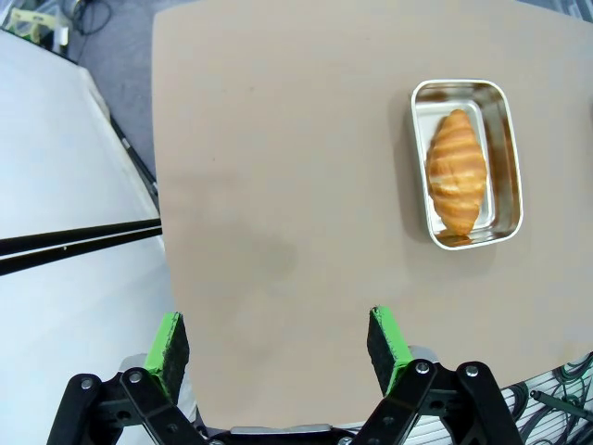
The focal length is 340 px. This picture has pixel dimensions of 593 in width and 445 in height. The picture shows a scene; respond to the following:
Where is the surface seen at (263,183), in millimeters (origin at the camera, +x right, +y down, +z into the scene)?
(-38, -52, 395)

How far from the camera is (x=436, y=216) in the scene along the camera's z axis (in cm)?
39.3

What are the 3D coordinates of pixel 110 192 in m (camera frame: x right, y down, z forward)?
(-0.670, -0.126, 1.085)

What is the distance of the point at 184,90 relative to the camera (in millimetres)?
385

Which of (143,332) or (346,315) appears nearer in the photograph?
(346,315)

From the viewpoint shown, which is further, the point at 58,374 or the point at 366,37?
the point at 58,374

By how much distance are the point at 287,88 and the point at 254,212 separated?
0.512 feet

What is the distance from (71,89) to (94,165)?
15.91 inches

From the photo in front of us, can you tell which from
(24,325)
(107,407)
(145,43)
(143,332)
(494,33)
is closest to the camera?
(107,407)

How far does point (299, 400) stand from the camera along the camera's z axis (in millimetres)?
424

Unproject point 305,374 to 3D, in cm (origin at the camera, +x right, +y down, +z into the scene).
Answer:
(1.2, 19.6, 41.9)

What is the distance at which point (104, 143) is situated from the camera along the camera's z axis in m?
1.194

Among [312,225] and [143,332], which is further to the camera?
[143,332]

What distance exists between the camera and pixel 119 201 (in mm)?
1123

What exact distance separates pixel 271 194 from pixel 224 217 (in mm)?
63

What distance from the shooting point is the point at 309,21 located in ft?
1.218

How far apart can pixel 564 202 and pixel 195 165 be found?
521mm

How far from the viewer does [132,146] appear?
130.2 centimetres

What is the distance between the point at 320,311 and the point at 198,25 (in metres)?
0.405

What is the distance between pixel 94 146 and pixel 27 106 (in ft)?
1.140

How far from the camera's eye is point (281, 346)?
0.416 metres

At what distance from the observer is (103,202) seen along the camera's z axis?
1018 millimetres

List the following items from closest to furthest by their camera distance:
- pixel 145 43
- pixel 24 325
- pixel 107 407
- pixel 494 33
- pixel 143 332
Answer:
1. pixel 107 407
2. pixel 494 33
3. pixel 24 325
4. pixel 143 332
5. pixel 145 43
